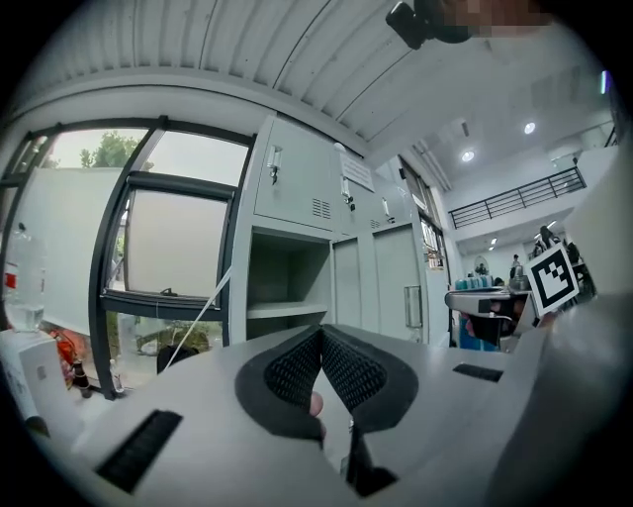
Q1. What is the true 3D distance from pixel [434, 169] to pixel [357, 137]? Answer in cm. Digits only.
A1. 519.9

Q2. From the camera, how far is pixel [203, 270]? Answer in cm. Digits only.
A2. 89.1

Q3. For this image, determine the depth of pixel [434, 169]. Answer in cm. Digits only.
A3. 434.8

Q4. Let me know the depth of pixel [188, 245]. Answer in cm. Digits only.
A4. 85.1

